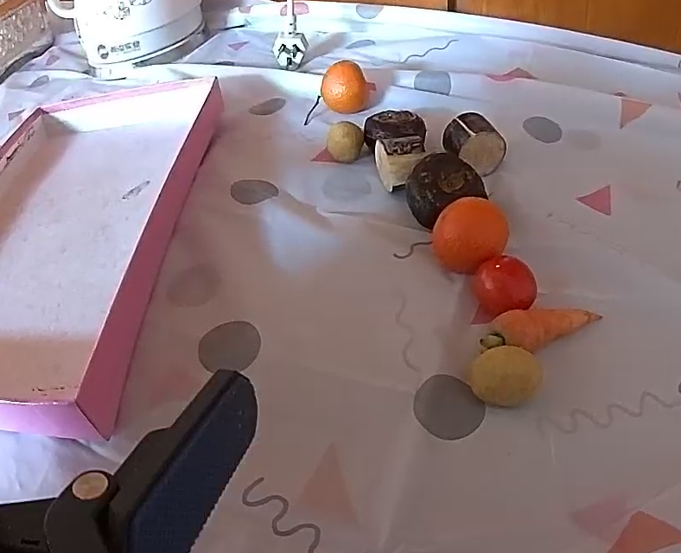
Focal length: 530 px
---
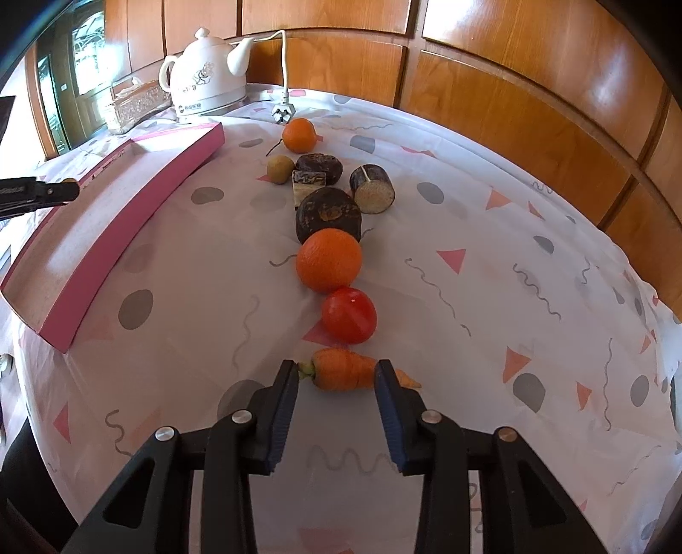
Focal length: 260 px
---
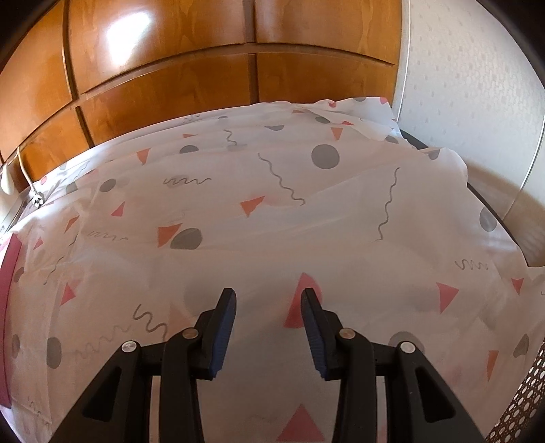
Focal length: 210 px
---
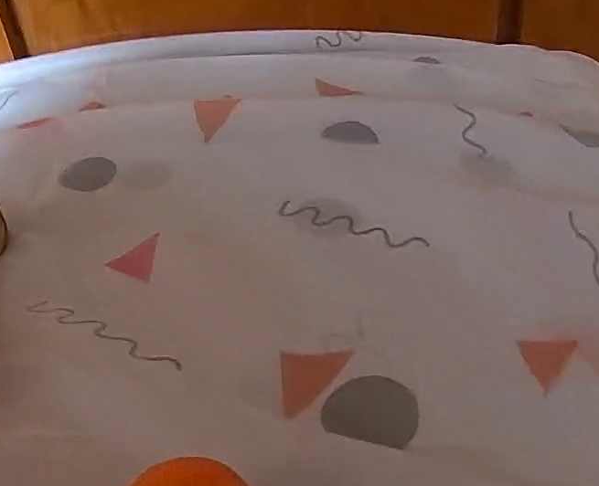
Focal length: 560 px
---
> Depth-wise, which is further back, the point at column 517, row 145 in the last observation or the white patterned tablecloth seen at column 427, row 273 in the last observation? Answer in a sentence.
The point at column 517, row 145 in the last observation is deeper.
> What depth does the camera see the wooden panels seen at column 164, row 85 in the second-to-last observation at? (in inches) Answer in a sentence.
The wooden panels seen at column 164, row 85 in the second-to-last observation sits about 11.5 inches away.
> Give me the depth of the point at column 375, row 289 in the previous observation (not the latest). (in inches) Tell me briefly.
About 5.2 inches.
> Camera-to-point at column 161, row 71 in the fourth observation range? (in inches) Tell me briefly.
Around 15.0 inches.
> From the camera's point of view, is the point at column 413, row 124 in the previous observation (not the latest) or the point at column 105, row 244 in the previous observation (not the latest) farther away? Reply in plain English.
The point at column 413, row 124 in the previous observation (not the latest), I'd say.
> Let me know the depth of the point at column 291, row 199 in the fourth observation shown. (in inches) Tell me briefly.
Depth: 10.3 inches.
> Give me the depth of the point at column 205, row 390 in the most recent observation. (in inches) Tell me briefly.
6.8 inches, roughly.
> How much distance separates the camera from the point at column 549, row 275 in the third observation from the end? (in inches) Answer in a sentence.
The depth is 7.7 inches.
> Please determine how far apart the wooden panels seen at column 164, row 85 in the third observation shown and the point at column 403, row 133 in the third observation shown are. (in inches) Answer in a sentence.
I get 20.8 inches.
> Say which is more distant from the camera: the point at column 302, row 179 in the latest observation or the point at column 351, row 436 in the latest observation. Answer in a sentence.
That would be the point at column 302, row 179 in the latest observation.
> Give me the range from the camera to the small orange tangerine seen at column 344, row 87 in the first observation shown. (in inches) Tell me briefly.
About 14.8 inches.
